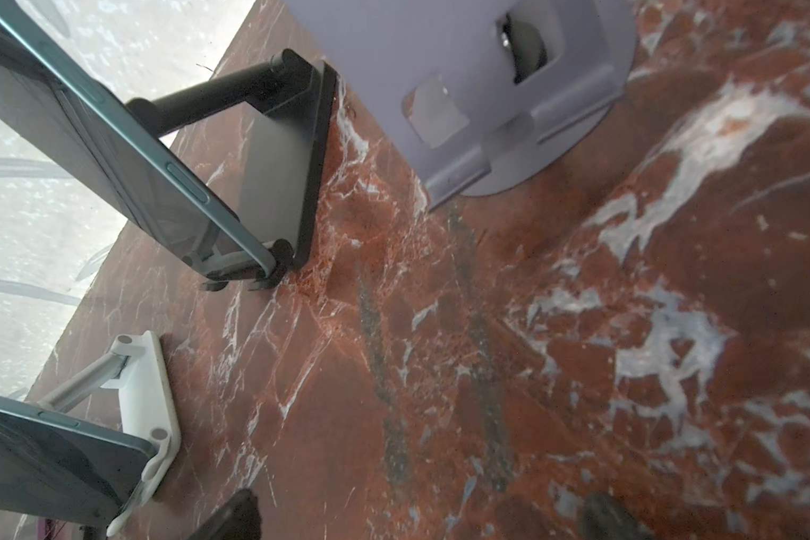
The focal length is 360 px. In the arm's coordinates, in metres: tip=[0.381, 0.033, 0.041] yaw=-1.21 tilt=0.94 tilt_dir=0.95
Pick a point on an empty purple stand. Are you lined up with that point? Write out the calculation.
Empty purple stand: at (470, 63)
Spot straight below the gripper: (470, 486)
Error right in the picture ≈ 0.031 m
Error up in the picture ≈ 0.104 m
Picture right, in the arm's axes = (cos(yaw), sin(yaw)) = (cos(-1.21), sin(-1.21)) = (0.353, -0.936)
Picture up, in the arm's axes = (-sin(yaw), cos(yaw)) = (0.936, 0.353)
Move = error right × picture right + error up × picture up = 0.031 × (0.353, -0.936) + 0.104 × (0.936, 0.353) = (0.108, 0.008) m
Target = tip + move = (0.381, 0.033) + (0.108, 0.008) = (0.489, 0.041) m
Distance to move = √(0.108² + 0.008²) = 0.108 m
Lined up (within 0.02 m)? 0.108 ≥ 0.02, so no
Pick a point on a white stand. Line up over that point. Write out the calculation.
White stand: at (140, 401)
Spot straight below the gripper: (470, 486)
Error right in the picture ≈ -0.265 m
Error up in the picture ≈ 0.031 m
Picture right, in the arm's axes = (cos(yaw), sin(yaw)) = (cos(-1.21), sin(-1.21)) = (0.353, -0.936)
Picture up, in the arm's axes = (-sin(yaw), cos(yaw)) = (0.936, 0.353)
Move = error right × picture right + error up × picture up = -0.265 × (0.353, -0.936) + 0.031 × (0.936, 0.353) = (-0.065, 0.259) m
Target = tip + move = (0.381, 0.033) + (-0.065, 0.259) = (0.316, 0.292) m
Distance to move = √((-0.065)² + 0.259²) = 0.267 m
Lined up already (within 0.02 m)? 0.267 ≥ 0.02, so no
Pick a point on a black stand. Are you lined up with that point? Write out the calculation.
Black stand: at (283, 157)
Spot straight below the gripper: (470, 486)
Error right in the picture ≈ -0.108 m
Error up in the picture ≈ 0.157 m
Picture right, in the arm's axes = (cos(yaw), sin(yaw)) = (cos(-1.21), sin(-1.21)) = (0.353, -0.936)
Picture up, in the arm's axes = (-sin(yaw), cos(yaw)) = (0.936, 0.353)
Move = error right × picture right + error up × picture up = -0.108 × (0.353, -0.936) + 0.157 × (0.936, 0.353) = (0.109, 0.157) m
Target = tip + move = (0.381, 0.033) + (0.109, 0.157) = (0.490, 0.190) m
Distance to move = √(0.109² + 0.157²) = 0.191 m
Lined up (within 0.02 m)? 0.191 ≥ 0.02, so no
